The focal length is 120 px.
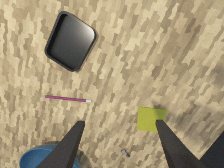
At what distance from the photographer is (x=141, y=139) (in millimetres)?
347

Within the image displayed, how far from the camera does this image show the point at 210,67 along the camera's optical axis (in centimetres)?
25.3

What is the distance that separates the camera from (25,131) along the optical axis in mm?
417

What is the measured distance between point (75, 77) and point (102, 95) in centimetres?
8.2

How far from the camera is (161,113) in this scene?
306 mm

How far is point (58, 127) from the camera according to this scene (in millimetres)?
388

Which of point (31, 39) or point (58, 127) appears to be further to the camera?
point (58, 127)

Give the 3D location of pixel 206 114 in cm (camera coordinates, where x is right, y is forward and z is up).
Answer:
(24.0, 28.8, -7.7)

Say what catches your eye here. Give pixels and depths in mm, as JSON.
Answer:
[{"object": "pen", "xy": [67, 98], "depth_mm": 340}, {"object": "bolt", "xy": [125, 153], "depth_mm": 363}, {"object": "bowl", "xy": [39, 156], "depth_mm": 421}, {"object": "tray", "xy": [69, 41], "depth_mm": 294}, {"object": "tile", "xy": [149, 118], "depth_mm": 317}]

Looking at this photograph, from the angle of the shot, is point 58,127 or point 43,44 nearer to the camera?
point 43,44

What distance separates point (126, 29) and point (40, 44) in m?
0.208

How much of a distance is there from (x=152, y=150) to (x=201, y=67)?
0.871 ft

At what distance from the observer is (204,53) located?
247 millimetres

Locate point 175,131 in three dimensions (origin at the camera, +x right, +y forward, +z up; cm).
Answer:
(17.3, 31.9, -12.8)

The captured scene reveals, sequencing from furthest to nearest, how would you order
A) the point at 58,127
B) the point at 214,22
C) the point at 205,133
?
1. the point at 58,127
2. the point at 205,133
3. the point at 214,22

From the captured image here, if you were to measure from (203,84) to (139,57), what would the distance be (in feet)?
0.530

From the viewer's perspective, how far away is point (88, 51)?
291 millimetres

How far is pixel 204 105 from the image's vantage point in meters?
0.283
